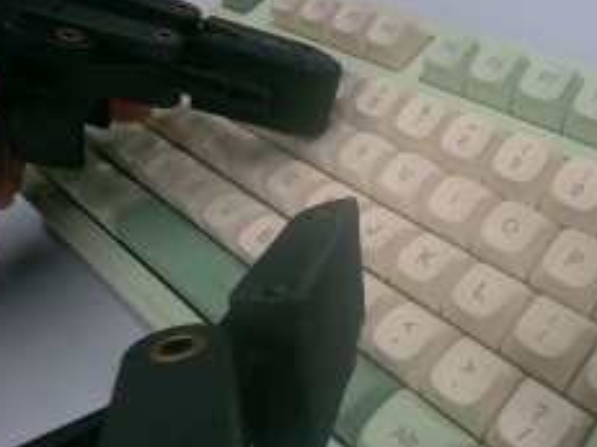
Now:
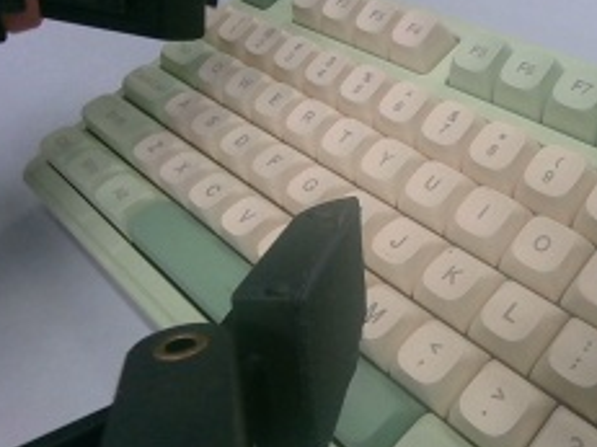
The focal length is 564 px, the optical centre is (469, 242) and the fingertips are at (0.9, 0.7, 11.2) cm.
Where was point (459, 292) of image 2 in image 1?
[431, 274]
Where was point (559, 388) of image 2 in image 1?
[526, 360]
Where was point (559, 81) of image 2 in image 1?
[526, 74]
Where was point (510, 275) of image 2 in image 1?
[481, 257]
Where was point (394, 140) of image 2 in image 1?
[370, 134]
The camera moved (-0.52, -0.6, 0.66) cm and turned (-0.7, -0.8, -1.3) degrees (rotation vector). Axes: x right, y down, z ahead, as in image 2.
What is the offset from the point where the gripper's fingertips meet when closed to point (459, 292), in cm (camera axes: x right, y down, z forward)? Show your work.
Same point in image 1: (431, 274)
Lens distortion: small
Without the rotation = (431, 274) rotated by (0.7, 0.8, 1.3) degrees = (438, 266)
Disparity in y = 266 - 292 = -26 px
Pixels from centre = 266 - 242 = 24 px
Depth = (focal length · move down - pixels from centre · move ahead) / disparity = (564 · (-0.6) - 24 · 0.66) / (-26) = (-338.4 - 15.84) / (-26) = -354.24 / (-26) = 13.6 cm
Right of the camera = (x - centre x) · depth / focal length = (459 - 469) · 13.6 / 564 = -0.2 cm
Down from the camera = (y - centre y) · depth / focal length = (292 - 242) · 13.6 / 564 = 1.2 cm
Offset = (right, down, depth) - fingertips = (-0.2, 1.2, 13.6) - (0.9, 0.7, 11.2) = (-1.1, 0.5, 2.4) cm
Between the fingers? no
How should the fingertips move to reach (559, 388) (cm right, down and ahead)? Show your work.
Same point in image 1: (526, 360)
Lens distortion: small
Without the rotation = (526, 360) rotated by (0.7, 0.8, 1.3) degrees = (531, 354)
Disparity in y = 354 - 388 = -34 px
Pixels from centre = 354 - 242 = 112 px
Depth = (focal length · move down - pixels from centre · move ahead) / disparity = (564 · (-0.6) - 112 · 0.66) / (-34) = (-338.4 - 73.92) / (-34) = -412.32 / (-34) = 12.1 cm
Right of the camera = (x - centre x) · depth / focal length = (559 - 469) · 12.1 / 564 = 1.9 cm
Down from the camera = (y - centre y) · depth / focal length = (388 - 242) · 12.1 / 564 = 3.1 cm
Offset = (right, down, depth) - fingertips = (1.9, 3.1, 12.1) - (0.9, 0.7, 11.2) = (1.0, 2.4, 0.9) cm
Between the fingers? no
